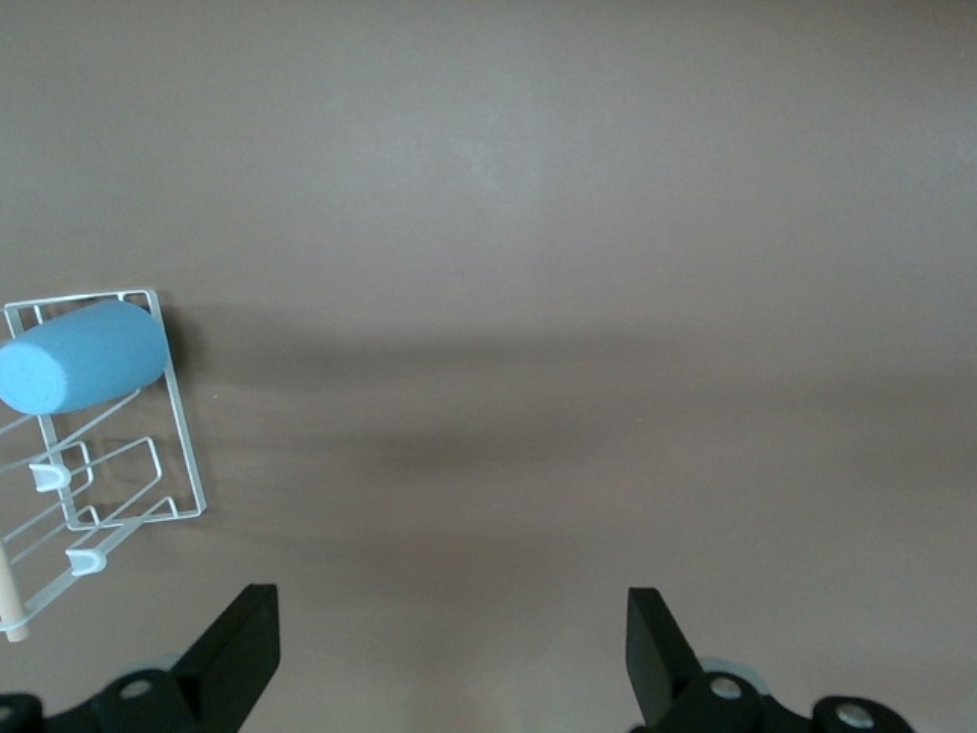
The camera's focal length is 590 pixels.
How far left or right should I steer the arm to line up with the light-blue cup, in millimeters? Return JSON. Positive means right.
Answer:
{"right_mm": -293}
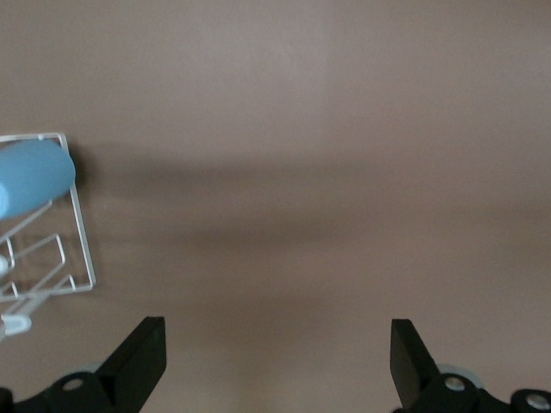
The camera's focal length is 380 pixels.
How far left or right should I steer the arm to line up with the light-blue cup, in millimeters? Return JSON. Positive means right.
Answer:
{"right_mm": -296}
